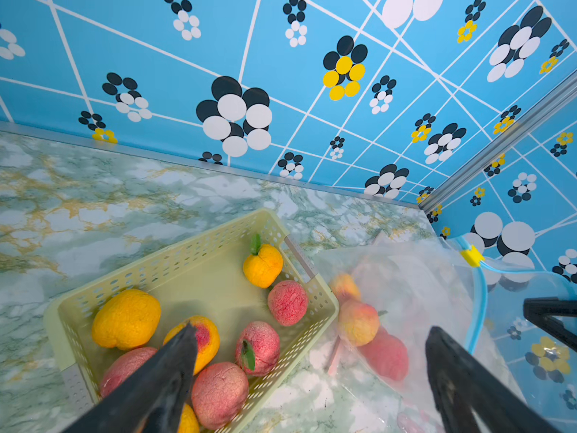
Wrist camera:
> If the arm carries something sideways from the large orange fruit near [126, 319] to the green stem near [256, 244], which direction does it move across the picture, right or left?
right
> To make space for a caption beside the green stem near [256, 244], away from the large orange fruit near [126, 319], should the image be padded on the left or right edge?
right
> If pixels are streamed from the bottom row upward, does the large orange fruit near [126, 319] arrive after the green stem near [256, 244]?
no
> If they were exactly equal in size, which would fill more of the frame: the green stem near [256, 244] or the large orange fruit near [126, 319]?
the large orange fruit
> If you swept your eyes down from the top edge of the picture, which of the large orange fruit near [126, 319] or the green stem near [256, 244] would you come to first?
the green stem
